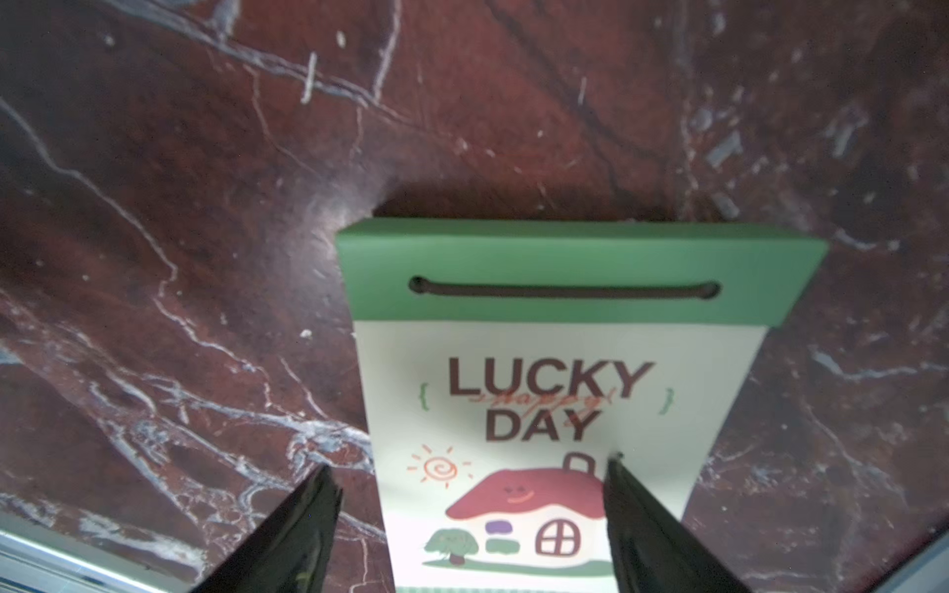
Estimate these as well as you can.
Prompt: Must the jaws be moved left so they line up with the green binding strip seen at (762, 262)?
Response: No.

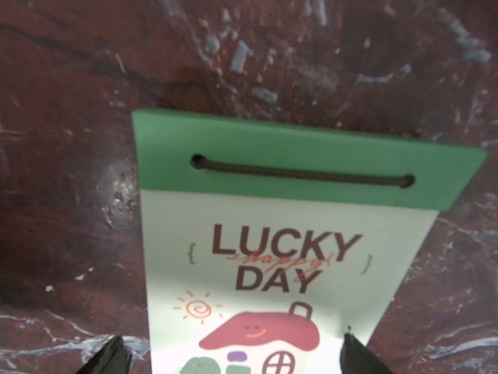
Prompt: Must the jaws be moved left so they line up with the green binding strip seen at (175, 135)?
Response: Yes.

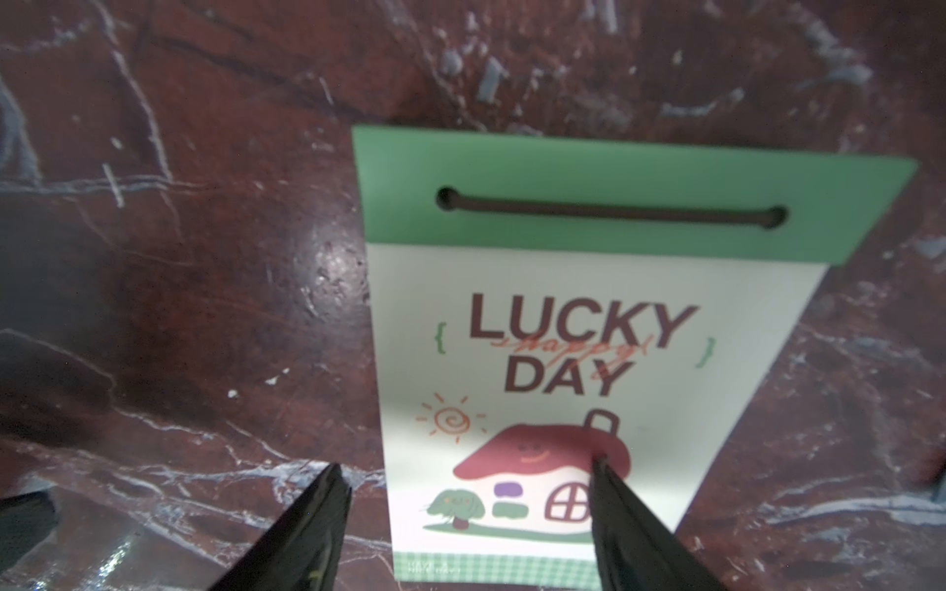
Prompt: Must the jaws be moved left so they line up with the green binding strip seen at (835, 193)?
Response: No.

